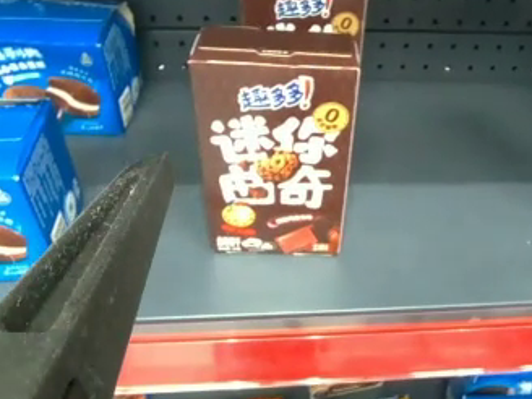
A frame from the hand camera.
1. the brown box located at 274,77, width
0.088 meters
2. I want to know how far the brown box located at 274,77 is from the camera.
0.282 meters
